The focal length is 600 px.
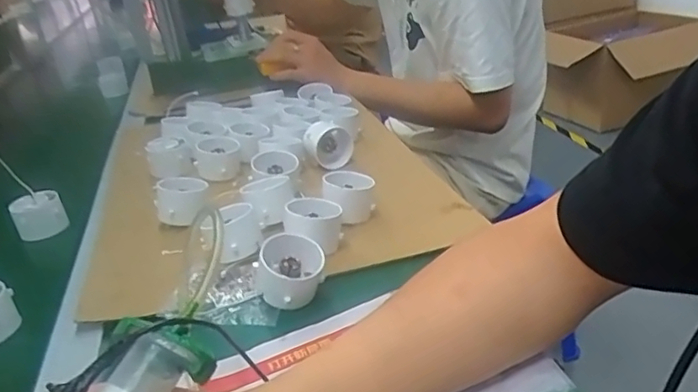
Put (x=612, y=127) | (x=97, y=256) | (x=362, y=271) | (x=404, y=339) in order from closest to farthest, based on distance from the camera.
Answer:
1. (x=404, y=339)
2. (x=362, y=271)
3. (x=97, y=256)
4. (x=612, y=127)

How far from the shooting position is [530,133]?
1.13 meters

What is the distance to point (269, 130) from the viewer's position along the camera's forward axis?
2.461 ft

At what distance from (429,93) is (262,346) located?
0.69m

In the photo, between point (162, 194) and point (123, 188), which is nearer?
point (162, 194)

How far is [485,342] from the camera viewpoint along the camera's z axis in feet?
1.19

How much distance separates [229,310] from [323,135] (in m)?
0.28

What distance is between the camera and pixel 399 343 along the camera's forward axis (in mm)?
340

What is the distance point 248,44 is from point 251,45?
1.4cm

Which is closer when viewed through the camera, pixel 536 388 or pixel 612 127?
pixel 536 388

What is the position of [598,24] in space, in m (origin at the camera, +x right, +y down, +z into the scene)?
(1.080, -0.741, 2.600)

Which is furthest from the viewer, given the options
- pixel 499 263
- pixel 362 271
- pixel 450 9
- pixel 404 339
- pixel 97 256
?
pixel 450 9

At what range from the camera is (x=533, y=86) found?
110.1 centimetres

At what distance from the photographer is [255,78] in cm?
110.1

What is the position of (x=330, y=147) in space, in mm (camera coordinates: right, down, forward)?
(-22, -59, 735)

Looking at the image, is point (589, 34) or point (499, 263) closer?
point (499, 263)

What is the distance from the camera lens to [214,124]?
0.79 metres

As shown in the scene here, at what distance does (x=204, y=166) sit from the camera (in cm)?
69.7

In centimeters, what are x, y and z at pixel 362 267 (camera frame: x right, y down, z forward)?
(1.2, 6.0, 50.2)

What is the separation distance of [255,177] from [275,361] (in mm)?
247

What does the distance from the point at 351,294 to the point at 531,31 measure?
73.3 cm

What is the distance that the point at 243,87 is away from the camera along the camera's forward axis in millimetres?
1095

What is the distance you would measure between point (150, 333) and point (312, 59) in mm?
800
